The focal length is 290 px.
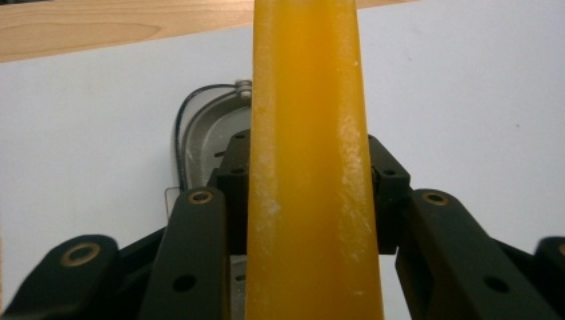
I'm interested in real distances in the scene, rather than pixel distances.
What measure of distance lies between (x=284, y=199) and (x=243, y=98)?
0.329 feet

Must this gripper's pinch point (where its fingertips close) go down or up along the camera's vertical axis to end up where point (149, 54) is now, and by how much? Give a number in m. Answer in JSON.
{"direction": "up", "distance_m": 0.068}

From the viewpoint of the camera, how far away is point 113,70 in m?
0.191

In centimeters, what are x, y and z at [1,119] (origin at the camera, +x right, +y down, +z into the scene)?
(-16.8, -2.5, 17.2)

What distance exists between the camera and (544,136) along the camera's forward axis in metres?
0.231

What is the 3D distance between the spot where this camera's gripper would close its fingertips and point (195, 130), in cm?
6.7

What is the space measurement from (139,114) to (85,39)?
8.1 cm

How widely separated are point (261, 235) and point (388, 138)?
0.170m

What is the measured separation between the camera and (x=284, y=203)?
0.063 meters

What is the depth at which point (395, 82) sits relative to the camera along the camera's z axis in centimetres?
22.3

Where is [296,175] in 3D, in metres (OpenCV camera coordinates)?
(0.003, 0.003, 0.065)

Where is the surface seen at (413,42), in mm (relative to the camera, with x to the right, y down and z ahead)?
(108, -97, 237)

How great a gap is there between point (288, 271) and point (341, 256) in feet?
0.038

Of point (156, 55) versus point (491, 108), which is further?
point (491, 108)

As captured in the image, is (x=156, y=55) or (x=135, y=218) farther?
(x=156, y=55)

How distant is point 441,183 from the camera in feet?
0.676

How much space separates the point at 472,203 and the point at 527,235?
4.5 cm

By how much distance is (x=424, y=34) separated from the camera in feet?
0.791

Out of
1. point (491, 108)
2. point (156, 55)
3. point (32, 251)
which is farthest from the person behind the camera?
point (491, 108)

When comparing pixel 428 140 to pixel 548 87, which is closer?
pixel 428 140

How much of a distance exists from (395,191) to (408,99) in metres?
0.170

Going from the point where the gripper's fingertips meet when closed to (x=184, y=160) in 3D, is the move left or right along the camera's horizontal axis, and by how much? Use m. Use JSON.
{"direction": "left", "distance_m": 0.054}

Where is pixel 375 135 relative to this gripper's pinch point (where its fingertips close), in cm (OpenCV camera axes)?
(6.2, -1.3, 10.0)

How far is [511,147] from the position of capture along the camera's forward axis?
0.732ft

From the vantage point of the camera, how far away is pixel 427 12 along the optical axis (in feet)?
0.815

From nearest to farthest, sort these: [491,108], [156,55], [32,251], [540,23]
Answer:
[32,251]
[156,55]
[491,108]
[540,23]

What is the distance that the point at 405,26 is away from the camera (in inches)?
9.46
